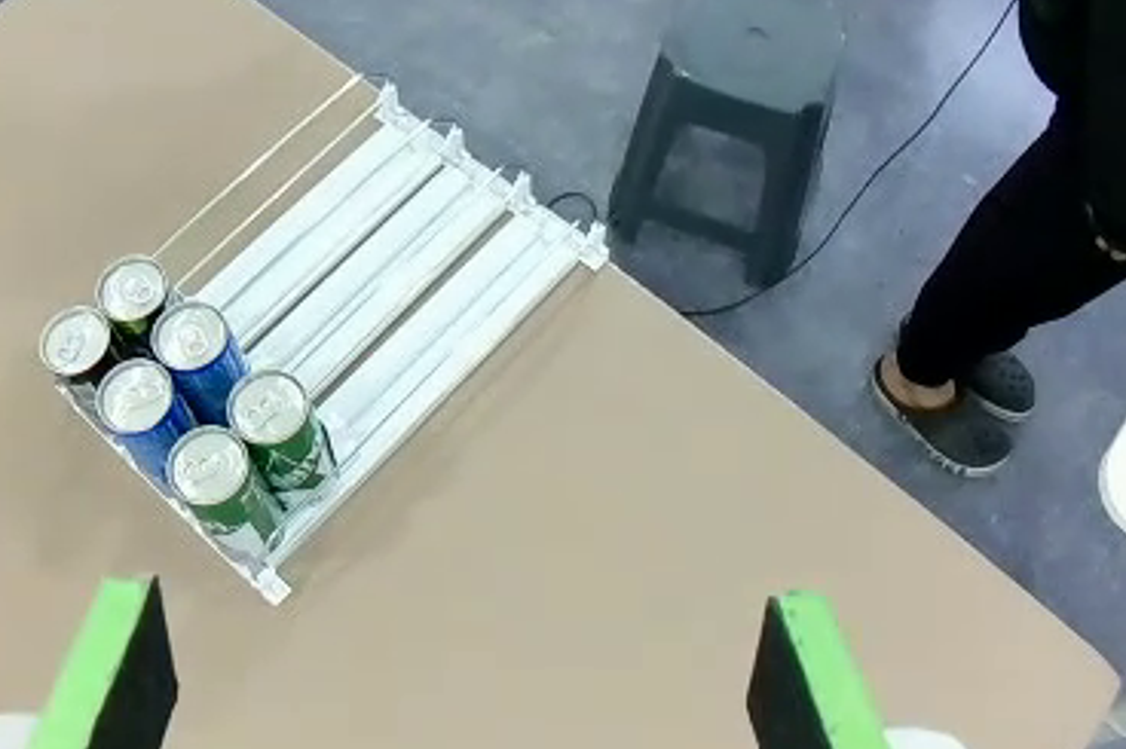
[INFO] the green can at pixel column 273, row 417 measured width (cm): 4.6
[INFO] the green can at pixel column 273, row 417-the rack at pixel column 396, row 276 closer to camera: green can
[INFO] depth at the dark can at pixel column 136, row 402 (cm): 68.4
